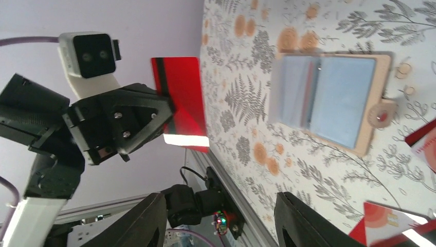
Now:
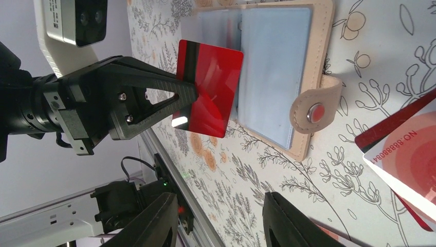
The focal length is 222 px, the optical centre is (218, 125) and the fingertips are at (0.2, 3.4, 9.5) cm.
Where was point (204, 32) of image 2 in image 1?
[288, 69]
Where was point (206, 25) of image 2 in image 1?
[290, 65]
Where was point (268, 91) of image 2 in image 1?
[339, 109]
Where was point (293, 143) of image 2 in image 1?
[357, 144]
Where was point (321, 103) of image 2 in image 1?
[386, 111]
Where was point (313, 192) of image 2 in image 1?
[371, 179]
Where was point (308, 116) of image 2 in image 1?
[378, 118]
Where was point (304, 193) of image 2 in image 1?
[363, 182]
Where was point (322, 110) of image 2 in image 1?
[385, 117]
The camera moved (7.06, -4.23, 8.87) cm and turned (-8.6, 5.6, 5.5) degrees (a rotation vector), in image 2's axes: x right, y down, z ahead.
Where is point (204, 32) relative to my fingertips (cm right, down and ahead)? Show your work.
In image 1: (288, 69)
Lens distortion: small
Corrected for the turn = (288, 69) rotated by (8.6, -5.6, -5.5) degrees = (260, 28)
Disparity in x = 260 - 204 = 56 px
Pixels from centre = 260 - 218 = 42 px
Depth = (focal length × move right - pixels from centre × move ahead) / disparity = (222 × 7.06 - 42 × 8.87) / 56 = (1567.32 - 372.54) / 56 = 1194.78 / 56 = 21.3 cm
Right of the camera = (x - centre x) × depth / focal length = (204 - 218) × 21.3 / 222 = -1.3 cm
Down from the camera = (y - centre y) × depth / focal length = (32 - 125) × 21.3 / 222 = -8.9 cm
From the fingertips = (right, down, depth) - fingertips = (-1.3, -8.9, 21.3) - (0.2, 3.4, 9.5) = (-1.5, -12.3, 11.8) cm
Would closing now pinch that exact spot? no
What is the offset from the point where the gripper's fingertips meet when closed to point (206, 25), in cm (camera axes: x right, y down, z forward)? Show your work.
In image 1: (290, 65)
Lens distortion: small
Corrected for the turn = (290, 65) rotated by (8.6, -5.6, -5.5) degrees = (262, 24)
Disparity in x = 262 - 206 = 56 px
Pixels from centre = 262 - 218 = 44 px
Depth = (focal length × move right - pixels from centre × move ahead) / disparity = (222 × 7.06 - 44 × 8.87) / 56 = (1567.32 - 390.28) / 56 = 1177.04 / 56 = 21.0 cm
Right of the camera = (x - centre x) × depth / focal length = (206 - 218) × 21.0 / 222 = -1.1 cm
Down from the camera = (y - centre y) × depth / focal length = (25 - 125) × 21.0 / 222 = -9.5 cm
From the fingertips = (right, down, depth) - fingertips = (-1.1, -9.5, 21.0) - (0.2, 3.4, 9.5) = (-1.3, -12.9, 11.5) cm
Would closing now pinch that exact spot? no
